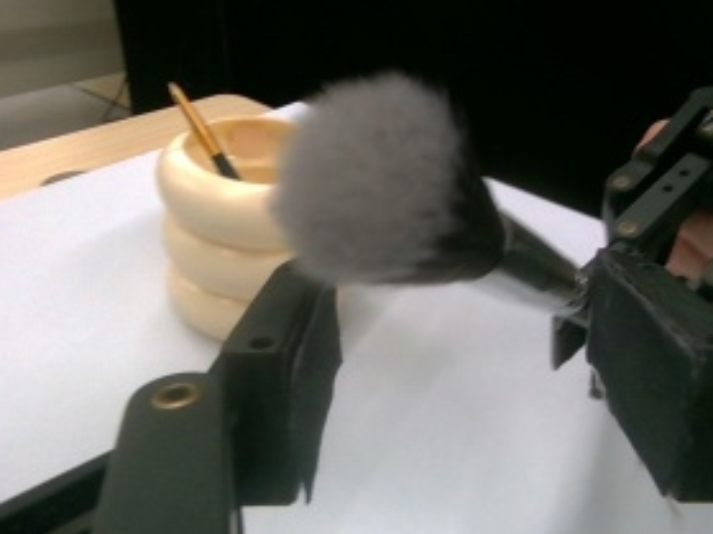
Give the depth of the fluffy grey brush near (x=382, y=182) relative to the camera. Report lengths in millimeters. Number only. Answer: 57
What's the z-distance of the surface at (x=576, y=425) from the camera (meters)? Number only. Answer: 0.293
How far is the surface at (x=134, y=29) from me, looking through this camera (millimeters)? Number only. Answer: 1284
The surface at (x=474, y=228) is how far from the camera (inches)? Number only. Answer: 2.6
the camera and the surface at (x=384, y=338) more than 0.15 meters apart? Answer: Yes.
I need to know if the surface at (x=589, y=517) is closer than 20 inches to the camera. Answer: Yes.
